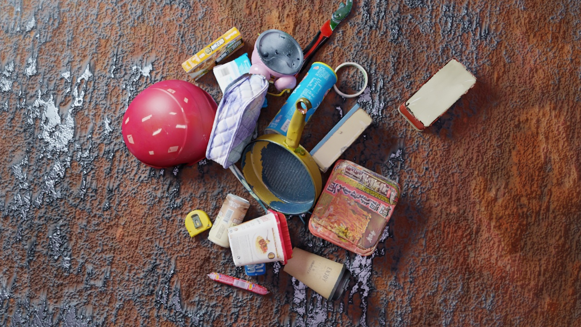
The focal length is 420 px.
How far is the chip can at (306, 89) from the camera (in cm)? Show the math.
Opposite edges: (329, 65), (279, 134)
True size parallel to the image plane ≈ 19.3 cm
Size in the image = sqrt((329 - 279)^2 + (134 - 65)^2) = 85 px
Distance from the camera = focal length * true size / size in the image = 420 * 19.3 / 85 = 95.4 cm
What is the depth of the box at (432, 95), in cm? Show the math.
Opposite edges: (408, 121), (466, 68)
True size parallel to the image plane ≈ 18.4 cm
Size in the image = sqrt((466 - 408)^2 + (121 - 68)^2) = 79 px
Distance from the camera = focal length * true size / size in the image = 420 * 18.4 / 79 = 97.8 cm
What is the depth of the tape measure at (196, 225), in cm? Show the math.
Opposite edges: (185, 227), (208, 215)
True size parallel to the image plane ≈ 6.1 cm
Size in the image = sqrt((208 - 185)^2 + (227 - 215)^2) = 26 px
Distance from the camera = focal length * true size / size in the image = 420 * 6.1 / 26 = 98.5 cm
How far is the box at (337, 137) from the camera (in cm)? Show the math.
Opposite edges: (365, 111), (316, 163)
True size parallel to the image plane ≈ 16.5 cm
Size in the image = sqrt((365 - 316)^2 + (163 - 111)^2) = 71 px
Distance from the camera = focal length * true size / size in the image = 420 * 16.5 / 71 = 97.6 cm
